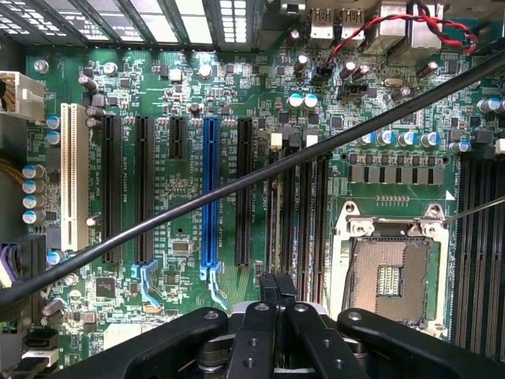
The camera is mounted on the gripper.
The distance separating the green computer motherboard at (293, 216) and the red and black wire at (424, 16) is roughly 13.2 centimeters.
